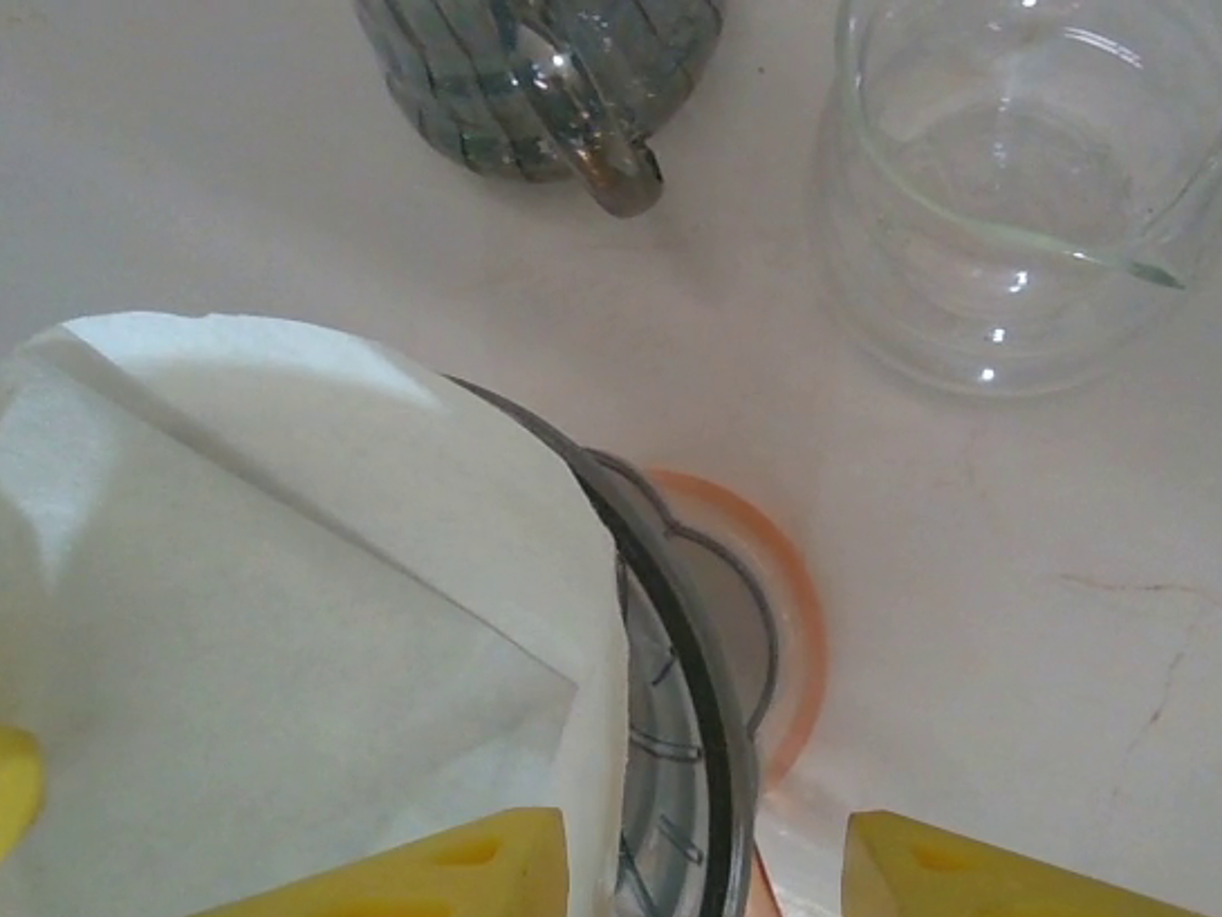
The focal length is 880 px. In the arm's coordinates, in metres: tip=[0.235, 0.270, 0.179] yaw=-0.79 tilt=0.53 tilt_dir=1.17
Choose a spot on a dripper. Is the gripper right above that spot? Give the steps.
Dripper: pixel (680, 743)
Where the gripper would land: (714, 840)
Offset right in the image ≈ -0.004 m
Offset up in the image ≈ 0.010 m
Image right, in the arm's axes = (cos(yaw), sin(yaw)) = (cos(-0.79), sin(-0.79)) = (0.704, -0.710)
Image up, in the arm's axes = (-sin(yaw), cos(yaw)) = (0.710, 0.704)
Move = offset right × image right + offset up × image up = -0.004 × (0.704, -0.710) + 0.010 × (0.710, 0.704) = (0.004, 0.010) m
Goal = tip + move = (0.235, 0.270) + (0.004, 0.010) = (0.239, 0.280) m
Distance to move = √(0.004² + 0.010²) = 0.011 m
Lined up (within 0.02 m)? 0.011 < 0.02, so yes
